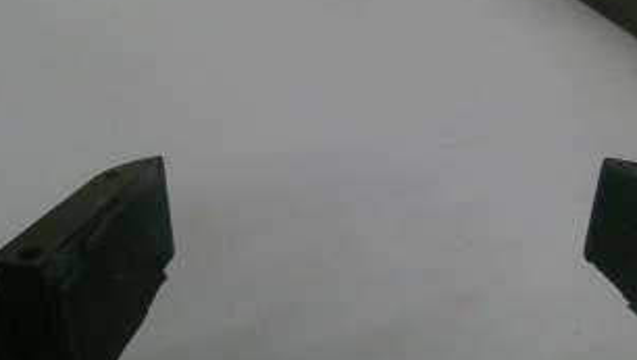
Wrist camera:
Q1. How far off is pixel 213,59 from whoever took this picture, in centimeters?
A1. 23.2 cm

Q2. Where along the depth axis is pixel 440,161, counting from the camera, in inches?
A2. 7.6 in

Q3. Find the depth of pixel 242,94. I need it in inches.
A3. 8.4 in

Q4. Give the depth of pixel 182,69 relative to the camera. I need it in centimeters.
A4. 22.3 cm

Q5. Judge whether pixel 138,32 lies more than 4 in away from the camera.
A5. yes

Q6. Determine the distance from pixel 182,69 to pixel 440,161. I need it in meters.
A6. 0.131 m

